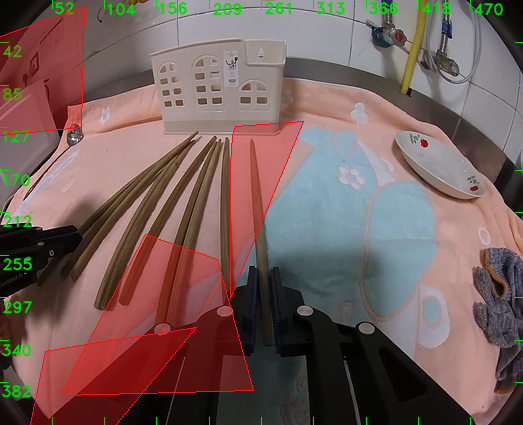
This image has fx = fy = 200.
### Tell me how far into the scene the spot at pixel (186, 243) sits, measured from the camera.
Approx. 14.1cm.

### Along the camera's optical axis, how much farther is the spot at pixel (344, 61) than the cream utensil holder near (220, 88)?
Approx. 4.0cm.

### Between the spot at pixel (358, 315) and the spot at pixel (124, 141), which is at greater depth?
The spot at pixel (124, 141).

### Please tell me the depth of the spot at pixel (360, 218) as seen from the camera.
Approx. 16.4cm.

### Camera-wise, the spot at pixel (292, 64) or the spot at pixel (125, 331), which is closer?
The spot at pixel (125, 331).

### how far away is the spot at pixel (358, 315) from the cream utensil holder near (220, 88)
Approx. 28.5cm.

